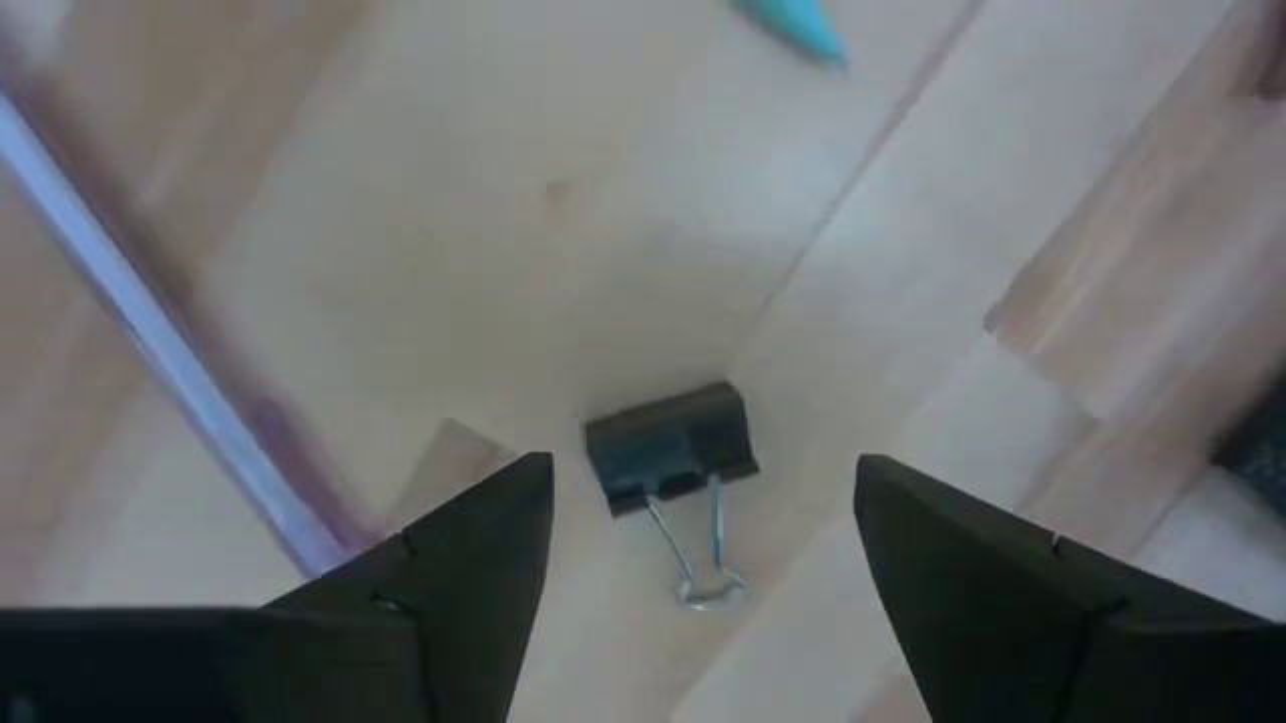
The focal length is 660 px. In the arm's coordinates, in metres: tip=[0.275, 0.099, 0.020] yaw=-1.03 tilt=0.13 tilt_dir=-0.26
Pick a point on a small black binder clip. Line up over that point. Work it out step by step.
Small black binder clip: at (670, 450)
Where the gripper would land: (684, 420)
Offset right in the image ≈ -0.004 m
Offset up in the image ≈ -0.006 m
Image right, in the arm's axes = (cos(yaw), sin(yaw)) = (cos(-1.03), sin(-1.03)) = (0.515, -0.857)
Image up, in the arm's axes = (-sin(yaw), cos(yaw)) = (0.857, 0.515)
Move = offset right × image right + offset up × image up = -0.004 × (0.515, -0.857) + (-0.006) × (0.857, 0.515) = (-0.007, 0.000) m
Goal = tip + move = (0.275, 0.099) + (-0.007, 0.000) = (0.268, 0.099) m
Distance to move = √((-0.007)² + 0.000²) = 0.007 m
Lined up before moving (within 0.02 m)? 0.007 < 0.02, so yes
